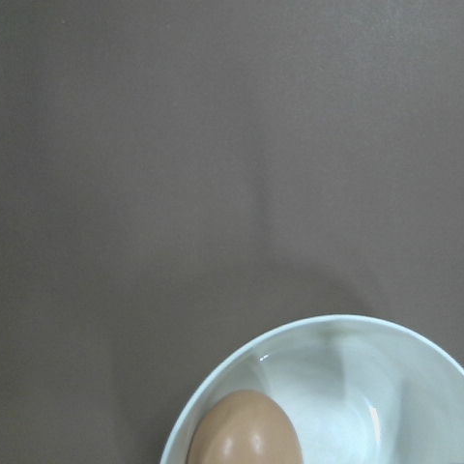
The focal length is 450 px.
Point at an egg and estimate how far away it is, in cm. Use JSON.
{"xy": [244, 430], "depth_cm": 15.6}
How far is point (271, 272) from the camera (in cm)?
19.5
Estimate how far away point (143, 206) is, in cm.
18.8
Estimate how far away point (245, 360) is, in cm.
18.1
